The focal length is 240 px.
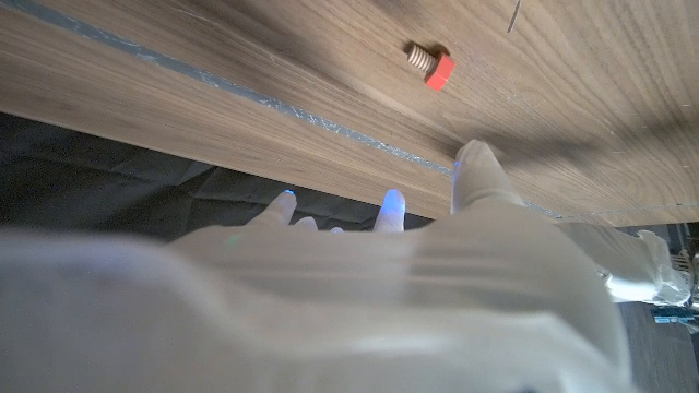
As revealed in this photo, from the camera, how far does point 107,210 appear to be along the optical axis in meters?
0.369

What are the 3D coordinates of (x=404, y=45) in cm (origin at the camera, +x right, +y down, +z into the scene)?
(3.9, -11.4, 18.8)

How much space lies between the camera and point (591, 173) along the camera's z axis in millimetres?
390

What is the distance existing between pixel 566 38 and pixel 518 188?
0.358 metres

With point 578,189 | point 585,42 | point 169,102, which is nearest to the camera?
point 585,42

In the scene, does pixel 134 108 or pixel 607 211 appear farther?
pixel 607 211

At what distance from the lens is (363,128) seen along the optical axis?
0.303 meters

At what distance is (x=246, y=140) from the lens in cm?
35.2

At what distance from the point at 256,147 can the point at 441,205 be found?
1.544ft

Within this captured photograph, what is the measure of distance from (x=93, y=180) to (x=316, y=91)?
37.8 centimetres

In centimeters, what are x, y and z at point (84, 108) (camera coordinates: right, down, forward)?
(-32.8, -10.9, 29.6)

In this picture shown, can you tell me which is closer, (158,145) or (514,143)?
(514,143)

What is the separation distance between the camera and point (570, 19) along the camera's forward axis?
0.527 ft

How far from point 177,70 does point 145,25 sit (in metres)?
0.044

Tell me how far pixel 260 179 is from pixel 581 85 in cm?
48.6

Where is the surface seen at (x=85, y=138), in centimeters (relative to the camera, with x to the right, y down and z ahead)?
(-39.7, -9.2, 36.0)

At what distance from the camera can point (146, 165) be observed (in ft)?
1.310

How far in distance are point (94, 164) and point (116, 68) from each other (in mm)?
223

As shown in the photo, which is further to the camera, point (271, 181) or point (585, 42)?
point (271, 181)

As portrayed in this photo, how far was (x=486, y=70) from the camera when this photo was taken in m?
0.206

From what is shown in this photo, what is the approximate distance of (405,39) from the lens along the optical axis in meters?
0.183

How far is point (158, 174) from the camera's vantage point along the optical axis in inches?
16.07

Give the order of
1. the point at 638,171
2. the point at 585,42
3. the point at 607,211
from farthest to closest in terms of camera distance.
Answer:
the point at 607,211
the point at 638,171
the point at 585,42
